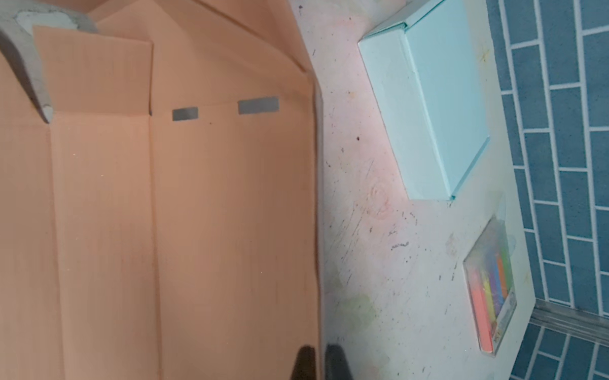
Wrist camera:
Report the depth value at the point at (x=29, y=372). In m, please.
Around 0.145 meters.
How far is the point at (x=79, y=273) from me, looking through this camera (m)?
Around 0.152 meters.
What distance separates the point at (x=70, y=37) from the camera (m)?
Around 0.136 meters.
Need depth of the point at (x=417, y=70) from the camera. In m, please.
Around 0.257 meters.
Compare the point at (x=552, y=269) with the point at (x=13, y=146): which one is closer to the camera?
The point at (x=13, y=146).
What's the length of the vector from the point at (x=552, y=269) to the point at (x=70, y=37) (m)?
Around 0.767 meters.
